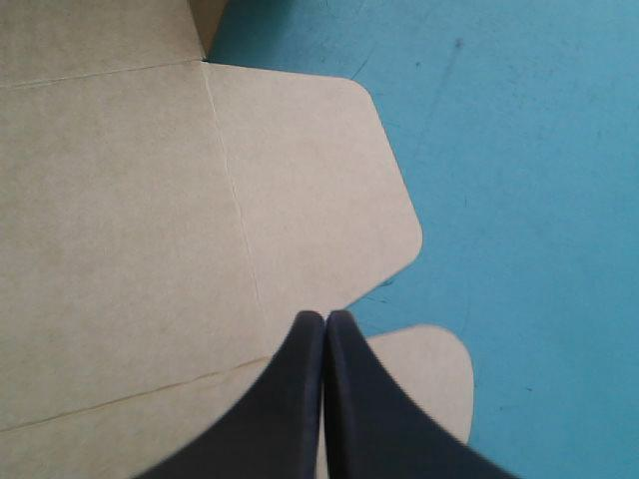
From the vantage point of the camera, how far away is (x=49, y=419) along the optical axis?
0.719 feet

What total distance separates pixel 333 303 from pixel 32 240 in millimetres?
154

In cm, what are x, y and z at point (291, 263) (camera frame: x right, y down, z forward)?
(-1.4, 2.6, 26.3)

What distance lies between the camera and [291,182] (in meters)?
0.28

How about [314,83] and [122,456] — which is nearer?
[122,456]

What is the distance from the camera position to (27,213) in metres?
0.25

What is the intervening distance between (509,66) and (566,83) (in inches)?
1.61

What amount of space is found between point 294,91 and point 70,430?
0.21 metres

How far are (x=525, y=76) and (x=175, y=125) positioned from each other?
0.23 meters

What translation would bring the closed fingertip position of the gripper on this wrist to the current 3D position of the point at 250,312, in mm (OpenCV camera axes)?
(-36, 17, 127)

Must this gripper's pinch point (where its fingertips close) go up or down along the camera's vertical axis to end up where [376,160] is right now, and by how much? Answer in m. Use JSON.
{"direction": "up", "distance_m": 0.066}

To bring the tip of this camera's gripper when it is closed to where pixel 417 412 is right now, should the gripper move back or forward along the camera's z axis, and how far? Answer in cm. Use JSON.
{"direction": "back", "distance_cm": 4.4}

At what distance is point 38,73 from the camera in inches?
11.06

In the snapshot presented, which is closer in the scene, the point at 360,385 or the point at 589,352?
the point at 360,385

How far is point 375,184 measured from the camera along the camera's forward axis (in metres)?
0.29

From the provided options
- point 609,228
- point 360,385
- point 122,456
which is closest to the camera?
point 360,385

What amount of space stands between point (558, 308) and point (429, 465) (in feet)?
0.81

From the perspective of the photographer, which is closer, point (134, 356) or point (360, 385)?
point (360, 385)

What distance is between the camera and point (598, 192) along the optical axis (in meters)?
0.31

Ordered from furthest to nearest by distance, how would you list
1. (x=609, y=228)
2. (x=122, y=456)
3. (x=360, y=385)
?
1. (x=609, y=228)
2. (x=122, y=456)
3. (x=360, y=385)

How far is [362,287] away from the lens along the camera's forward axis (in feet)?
0.87

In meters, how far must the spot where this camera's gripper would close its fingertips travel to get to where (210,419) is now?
0.13

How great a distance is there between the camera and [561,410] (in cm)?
25.4

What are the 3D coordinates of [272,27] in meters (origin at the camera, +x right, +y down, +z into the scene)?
(-0.030, -0.124, 0.325)

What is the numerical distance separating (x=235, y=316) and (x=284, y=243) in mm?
46

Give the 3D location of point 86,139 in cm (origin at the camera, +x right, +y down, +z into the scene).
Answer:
(-12.6, -4.2, 27.0)

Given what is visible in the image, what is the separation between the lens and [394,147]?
0.30m
